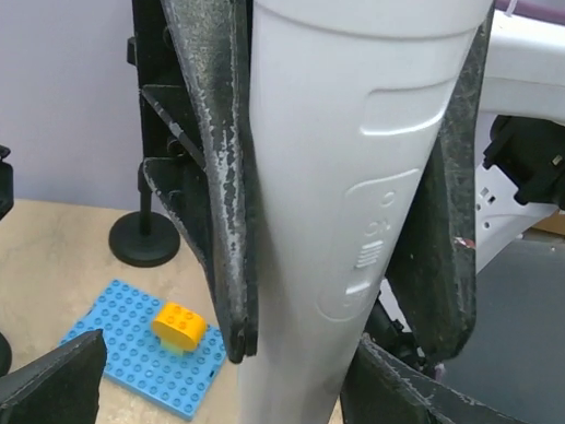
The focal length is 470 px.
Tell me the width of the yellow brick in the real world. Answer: 6.0 centimetres
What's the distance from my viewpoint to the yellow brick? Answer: 56.7 centimetres
